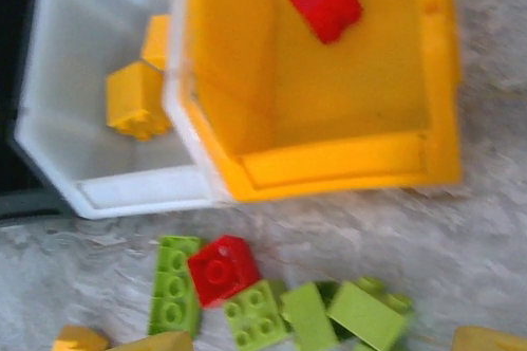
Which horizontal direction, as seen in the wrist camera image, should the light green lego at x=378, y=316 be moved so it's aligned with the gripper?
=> Left
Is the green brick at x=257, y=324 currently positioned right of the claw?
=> No
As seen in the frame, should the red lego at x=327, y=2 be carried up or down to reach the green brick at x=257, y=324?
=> Down
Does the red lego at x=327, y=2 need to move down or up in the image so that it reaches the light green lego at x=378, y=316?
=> Down
